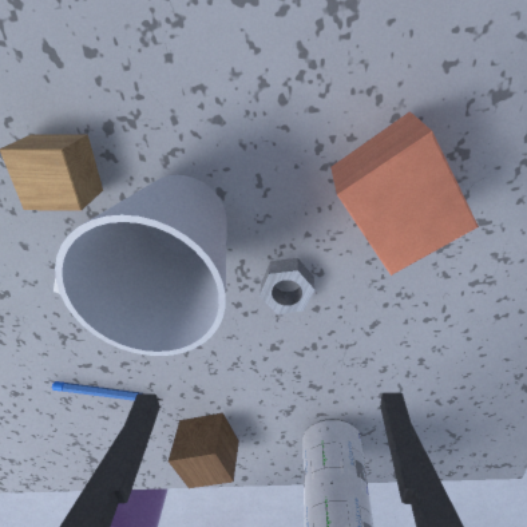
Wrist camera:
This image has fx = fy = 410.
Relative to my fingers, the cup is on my left.
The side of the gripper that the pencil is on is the left.
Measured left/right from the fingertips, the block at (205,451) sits 2.5 inches left.
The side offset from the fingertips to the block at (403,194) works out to 2.4 inches right.
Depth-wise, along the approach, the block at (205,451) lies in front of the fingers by 4.3 inches.
